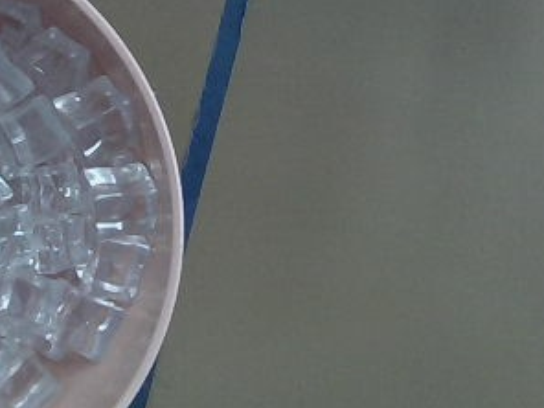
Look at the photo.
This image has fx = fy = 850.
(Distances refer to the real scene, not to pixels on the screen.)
The spot at (258, 160) and the spot at (190, 149) sit about 1.2 inches from each other.
The straight-line distance between the spot at (462, 372) and the spot at (390, 313) is 1.6 inches.
The distance from the camera to the spot at (190, 149) is 14.3 inches.
The photo places the spot at (258, 160) at a depth of 14.5 inches.
The photo places the spot at (390, 313) at a depth of 14.9 inches.
The straight-line distance between the spot at (451, 269) and the spot at (322, 296) is 2.3 inches.
From the look of it, the spot at (322, 296) is 14.8 inches from the camera.
